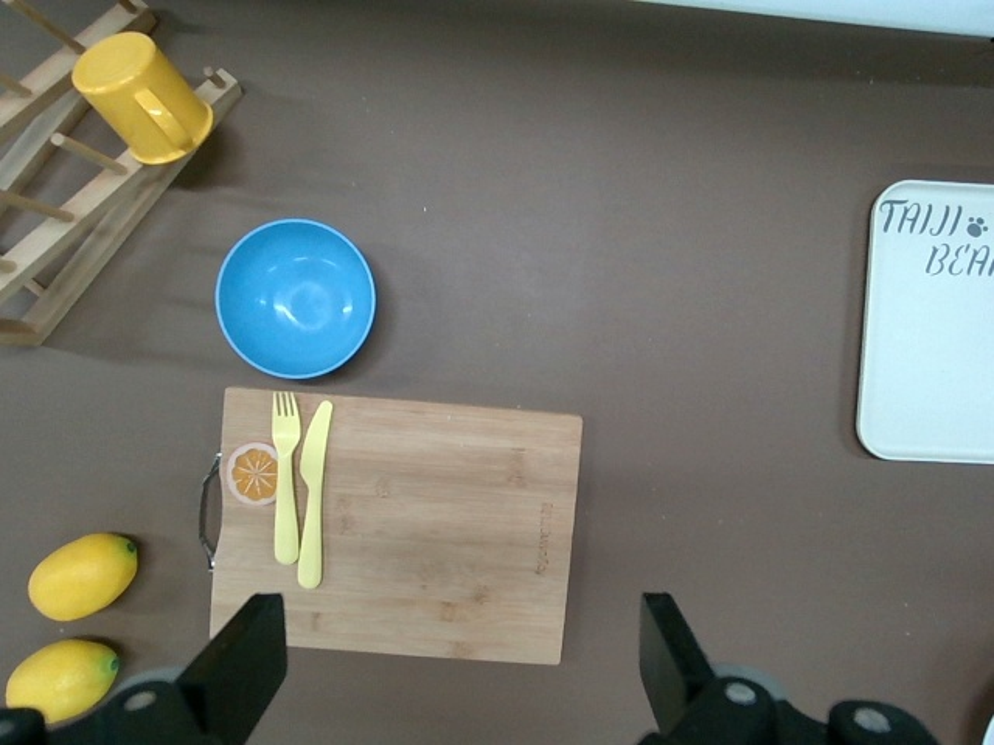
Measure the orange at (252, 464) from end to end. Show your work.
True size: about 5.6 cm
Edge pixels: (252, 443), (252, 503)
Size in pixels = 503 - 443 = 60 px
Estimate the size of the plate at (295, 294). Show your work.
True size: about 13.4 cm
Edge pixels: (216, 298), (375, 298)
Size in pixels = 375 - 216 = 159 px
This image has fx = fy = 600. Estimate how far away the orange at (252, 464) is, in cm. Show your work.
Distance = focal length * true size / size in pixels = 600 * 5.6 / 60 = 56.0 cm
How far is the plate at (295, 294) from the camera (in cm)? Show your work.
Distance = focal length * true size / size in pixels = 600 * 13.4 / 159 = 50.6 cm
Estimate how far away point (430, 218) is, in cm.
56.6
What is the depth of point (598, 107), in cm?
56.7
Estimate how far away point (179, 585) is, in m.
0.570
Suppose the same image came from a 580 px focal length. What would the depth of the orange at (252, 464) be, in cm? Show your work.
Distance = focal length * true size / size in pixels = 580 * 5.6 / 60 = 54.1 cm
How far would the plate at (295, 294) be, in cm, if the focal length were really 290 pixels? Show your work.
Distance = focal length * true size / size in pixels = 290 * 13.4 / 159 = 24.4 cm
